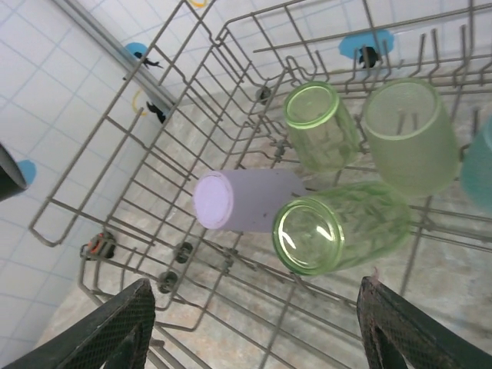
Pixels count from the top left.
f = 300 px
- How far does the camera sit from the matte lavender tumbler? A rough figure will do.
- 0.30 metres.
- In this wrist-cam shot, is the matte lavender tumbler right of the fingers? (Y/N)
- N.
